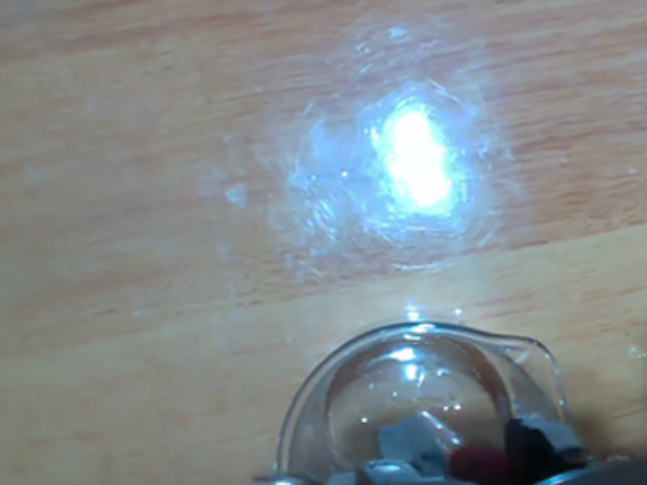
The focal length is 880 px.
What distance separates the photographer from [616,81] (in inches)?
13.12

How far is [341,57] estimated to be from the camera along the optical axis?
13.39 inches

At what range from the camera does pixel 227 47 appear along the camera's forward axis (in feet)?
1.126

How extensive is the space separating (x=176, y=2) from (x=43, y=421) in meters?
0.170

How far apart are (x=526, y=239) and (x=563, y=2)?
90mm

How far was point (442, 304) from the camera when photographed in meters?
0.333

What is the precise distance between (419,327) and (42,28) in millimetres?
188

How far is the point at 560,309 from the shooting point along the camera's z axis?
33.0 centimetres

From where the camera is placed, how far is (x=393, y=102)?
1.109ft

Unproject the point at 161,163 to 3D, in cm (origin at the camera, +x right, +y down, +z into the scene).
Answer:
(-6.3, -3.1, 34.2)

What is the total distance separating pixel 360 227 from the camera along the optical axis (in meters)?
0.336

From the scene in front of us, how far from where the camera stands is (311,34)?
1.120 feet

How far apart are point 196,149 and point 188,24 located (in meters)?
0.049

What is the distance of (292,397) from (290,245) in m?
0.058

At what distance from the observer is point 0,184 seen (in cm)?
34.6

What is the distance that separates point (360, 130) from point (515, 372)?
108mm

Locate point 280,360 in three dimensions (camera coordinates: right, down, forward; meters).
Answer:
(-0.016, 0.045, 0.336)

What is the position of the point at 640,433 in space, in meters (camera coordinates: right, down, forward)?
(0.116, 0.070, 0.326)
